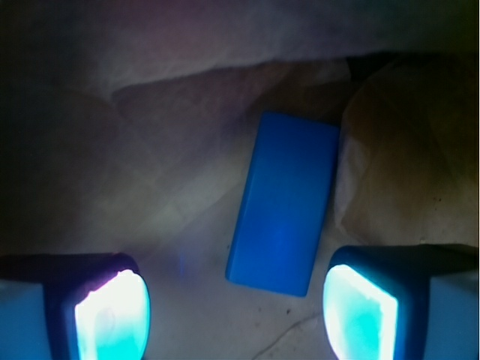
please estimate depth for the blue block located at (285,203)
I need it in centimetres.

8.9

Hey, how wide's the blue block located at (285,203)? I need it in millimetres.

30

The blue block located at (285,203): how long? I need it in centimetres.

6.3

